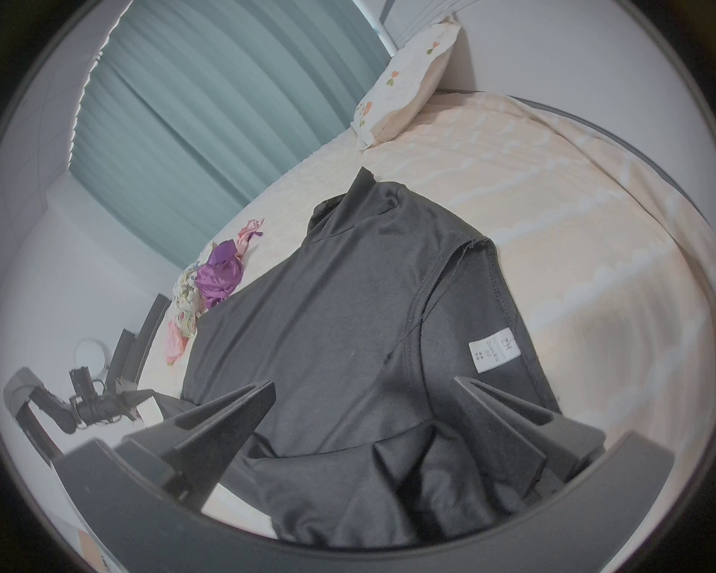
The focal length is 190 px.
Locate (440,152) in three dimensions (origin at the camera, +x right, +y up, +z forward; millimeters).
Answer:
(144, 230, 274)

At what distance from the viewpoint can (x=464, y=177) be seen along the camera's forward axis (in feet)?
0.70

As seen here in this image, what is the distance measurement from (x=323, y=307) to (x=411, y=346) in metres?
0.11

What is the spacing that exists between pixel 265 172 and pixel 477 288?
66.67 inches

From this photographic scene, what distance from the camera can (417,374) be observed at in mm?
119

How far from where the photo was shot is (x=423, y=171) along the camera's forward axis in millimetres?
261

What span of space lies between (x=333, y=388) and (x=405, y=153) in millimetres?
398

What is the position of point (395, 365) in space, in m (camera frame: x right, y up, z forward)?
(0.028, -0.057, 0.131)

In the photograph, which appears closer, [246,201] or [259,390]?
[259,390]

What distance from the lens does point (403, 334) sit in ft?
0.47

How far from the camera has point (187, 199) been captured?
132.0 cm

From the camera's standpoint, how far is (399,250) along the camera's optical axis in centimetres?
19.4

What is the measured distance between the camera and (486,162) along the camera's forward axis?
20.6cm

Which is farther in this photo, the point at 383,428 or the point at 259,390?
the point at 383,428

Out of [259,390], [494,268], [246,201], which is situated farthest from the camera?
[246,201]

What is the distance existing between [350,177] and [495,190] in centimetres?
29.5

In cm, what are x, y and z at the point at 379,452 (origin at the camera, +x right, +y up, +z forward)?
(1.4, -10.8, 10.1)

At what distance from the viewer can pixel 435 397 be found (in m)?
0.11

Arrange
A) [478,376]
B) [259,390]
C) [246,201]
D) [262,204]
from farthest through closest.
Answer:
[246,201] > [262,204] > [478,376] > [259,390]

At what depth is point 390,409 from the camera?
116 millimetres

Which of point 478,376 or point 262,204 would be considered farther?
point 262,204

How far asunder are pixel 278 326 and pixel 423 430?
198mm

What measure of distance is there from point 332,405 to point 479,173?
1.009ft
